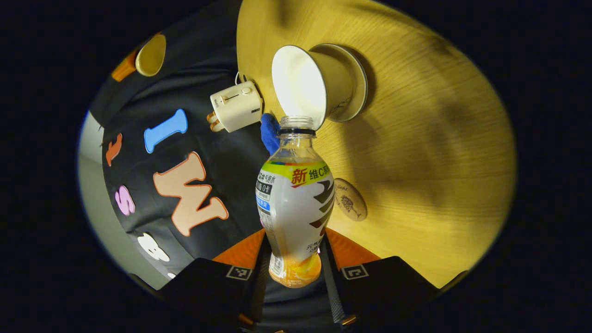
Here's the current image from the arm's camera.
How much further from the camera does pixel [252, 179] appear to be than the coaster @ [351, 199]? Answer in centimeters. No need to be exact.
From the viewpoint, pixel [252, 179] is farther than the coaster @ [351, 199] by approximately 41cm.
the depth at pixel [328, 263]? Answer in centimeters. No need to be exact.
Pixel [328, 263] has a depth from the camera of 8cm.
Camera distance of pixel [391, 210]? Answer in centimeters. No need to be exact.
The camera depth at pixel [391, 210] is 15cm.
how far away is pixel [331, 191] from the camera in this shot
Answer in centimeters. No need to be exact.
The image puts pixel [331, 191] at a depth of 10cm.
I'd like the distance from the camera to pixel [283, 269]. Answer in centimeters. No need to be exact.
From the viewpoint of this photo, pixel [283, 269] is 11cm away.
